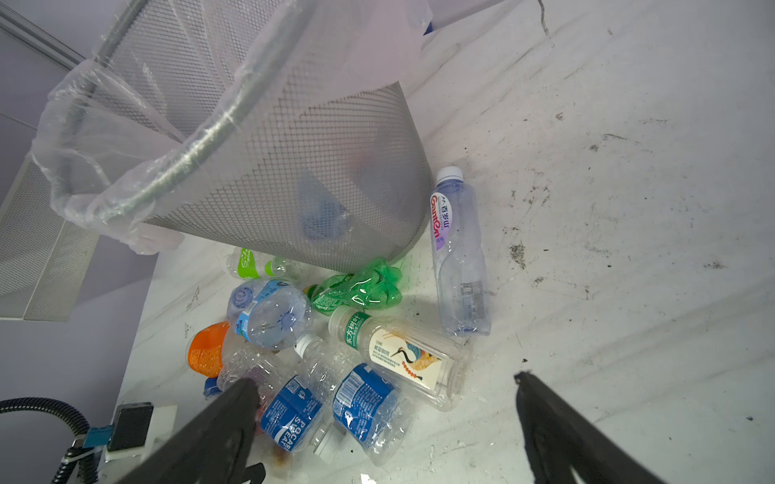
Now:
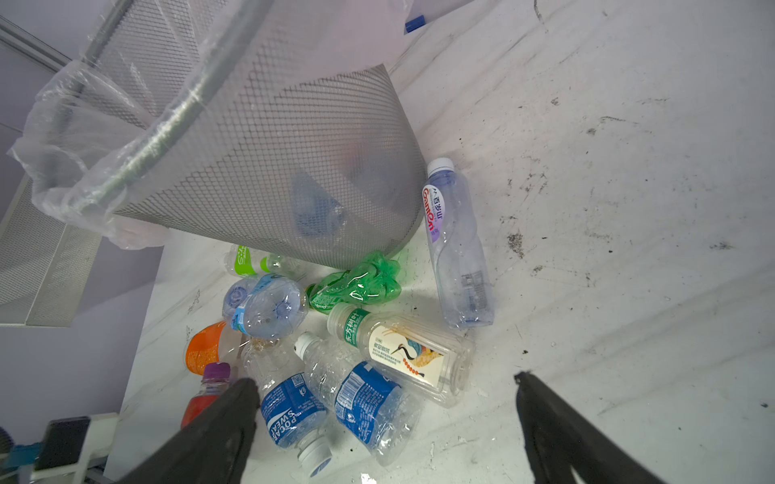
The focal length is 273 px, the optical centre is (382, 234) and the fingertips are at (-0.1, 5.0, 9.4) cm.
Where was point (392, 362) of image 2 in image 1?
[392, 364]
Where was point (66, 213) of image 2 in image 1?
[90, 221]
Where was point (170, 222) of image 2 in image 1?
[185, 228]
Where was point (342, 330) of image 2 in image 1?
[343, 332]
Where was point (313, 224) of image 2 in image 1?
[319, 228]
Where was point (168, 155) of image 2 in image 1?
[197, 171]
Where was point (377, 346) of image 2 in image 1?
[377, 348]
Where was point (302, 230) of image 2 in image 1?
[308, 234]
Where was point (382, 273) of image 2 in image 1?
[385, 279]
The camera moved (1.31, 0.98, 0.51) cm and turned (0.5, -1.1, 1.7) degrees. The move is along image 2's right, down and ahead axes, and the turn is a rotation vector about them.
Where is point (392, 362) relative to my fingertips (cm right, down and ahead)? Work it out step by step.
In image 1: (392, 364)
Lens distortion: small
Corrected for the turn = (392, 364) rotated by (-0.5, 1.1, -1.7) degrees = (401, 367)
Shift in x = 401 - 392 = 9 px, too small to triangulate
Depth by eye ≈ 26.3 cm
Right of the camera ≈ 1.0 cm
Down from the camera ≈ 11.6 cm
Offset = (right, down, depth) - fingertips = (1.0, 11.6, 26.3) - (-0.1, 5.0, 9.4) = (1.1, 6.6, 16.9) cm
Between the fingers? no
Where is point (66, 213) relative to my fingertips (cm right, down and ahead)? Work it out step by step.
In image 1: (90, 221)
Lens distortion: small
Corrected for the turn = (90, 221) rotated by (-0.5, 1.1, -1.7) degrees = (101, 232)
Shift in x = 101 - 66 = 35 px
Pixels from centre = 101 - 382 = -281 px
Depth = (focal length × move right - pixels from centre × move ahead) / shift = (273 × 1.31 - (-281) × 0.51) / 35 = (357.63 - (-143.31)) / 35 = 500.94 / 35 = 14.3 cm
Right of the camera = (x - centre x) × depth / focal length = (66 - 382) × 14.3 / 273 = -16.6 cm
Down from the camera = (y - centre y) × depth / focal length = (213 - 234) × 14.3 / 273 = -1.1 cm
Offset = (right, down, depth) - fingertips = (-16.6, -1.1, 14.3) - (-0.1, 5.0, 9.4) = (-16.5, -6.1, 4.9) cm
Between the fingers? no
